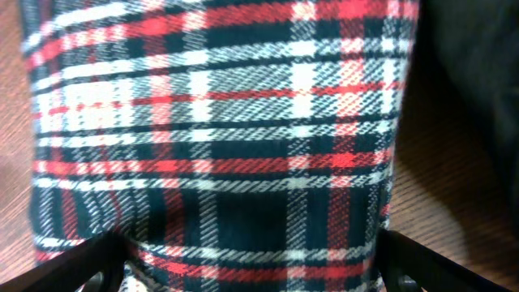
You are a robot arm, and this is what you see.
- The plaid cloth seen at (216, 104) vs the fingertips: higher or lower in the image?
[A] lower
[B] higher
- B
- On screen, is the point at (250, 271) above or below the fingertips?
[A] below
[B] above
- A
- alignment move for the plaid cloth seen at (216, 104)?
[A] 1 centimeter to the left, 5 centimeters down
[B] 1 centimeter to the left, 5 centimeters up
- B
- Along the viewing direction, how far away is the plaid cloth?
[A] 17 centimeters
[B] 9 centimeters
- B
